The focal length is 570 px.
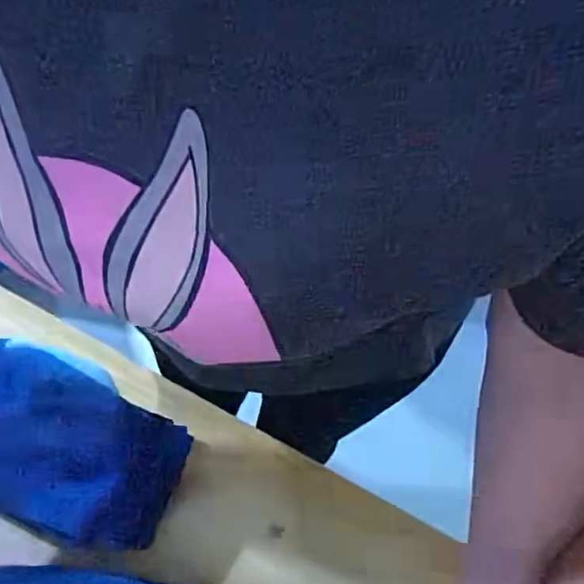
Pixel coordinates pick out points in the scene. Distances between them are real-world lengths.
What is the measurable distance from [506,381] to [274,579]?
369mm

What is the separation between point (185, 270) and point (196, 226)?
0.022 metres

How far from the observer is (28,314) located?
0.688 meters

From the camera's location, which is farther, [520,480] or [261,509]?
[261,509]

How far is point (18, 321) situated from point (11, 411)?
0.186 metres

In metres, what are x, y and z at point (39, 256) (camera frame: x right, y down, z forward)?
(-0.113, -0.014, 0.247)

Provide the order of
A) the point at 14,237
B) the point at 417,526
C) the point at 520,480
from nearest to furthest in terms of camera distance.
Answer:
1. the point at 14,237
2. the point at 520,480
3. the point at 417,526

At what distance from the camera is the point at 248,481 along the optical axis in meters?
0.634

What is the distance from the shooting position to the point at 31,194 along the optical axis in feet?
0.737

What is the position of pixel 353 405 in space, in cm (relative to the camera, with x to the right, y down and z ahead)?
(6.8, 13.7, 64.9)

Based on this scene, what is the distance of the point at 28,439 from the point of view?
0.522m

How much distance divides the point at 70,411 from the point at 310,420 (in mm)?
273

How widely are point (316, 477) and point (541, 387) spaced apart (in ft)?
1.135

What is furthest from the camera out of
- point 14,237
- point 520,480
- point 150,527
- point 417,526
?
point 417,526

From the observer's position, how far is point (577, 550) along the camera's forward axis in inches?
13.92

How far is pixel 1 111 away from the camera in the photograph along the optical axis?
20.3 centimetres

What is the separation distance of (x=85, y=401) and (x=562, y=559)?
17.36 inches

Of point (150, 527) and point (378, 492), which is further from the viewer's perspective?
point (378, 492)

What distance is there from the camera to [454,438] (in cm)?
60.1

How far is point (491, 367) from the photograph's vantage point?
402 millimetres

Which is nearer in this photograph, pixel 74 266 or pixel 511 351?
pixel 74 266

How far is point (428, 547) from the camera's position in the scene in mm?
594

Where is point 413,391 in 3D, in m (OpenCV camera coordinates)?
(0.130, 0.115, 0.626)
